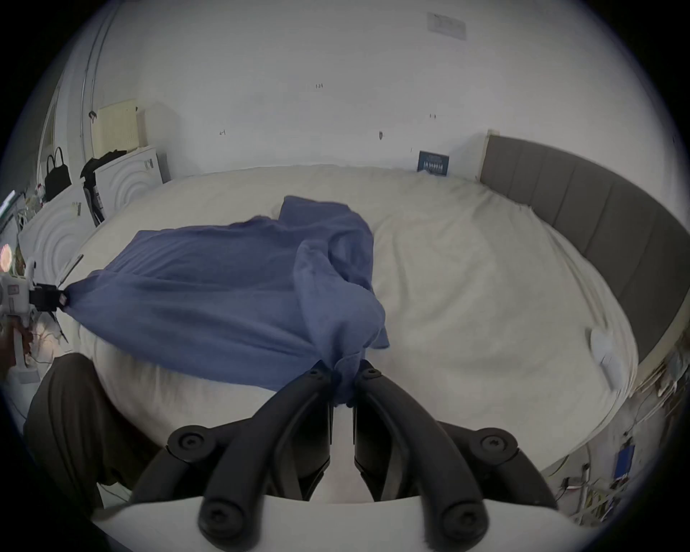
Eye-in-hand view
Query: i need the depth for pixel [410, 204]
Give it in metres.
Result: about 0.493 m
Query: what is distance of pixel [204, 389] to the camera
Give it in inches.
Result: about 6.0 in
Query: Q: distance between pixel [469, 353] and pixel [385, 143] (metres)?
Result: about 1.115 m
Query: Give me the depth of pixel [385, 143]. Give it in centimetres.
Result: about 95.3 cm
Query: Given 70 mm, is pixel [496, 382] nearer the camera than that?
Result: nope
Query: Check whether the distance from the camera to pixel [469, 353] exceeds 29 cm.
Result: nope
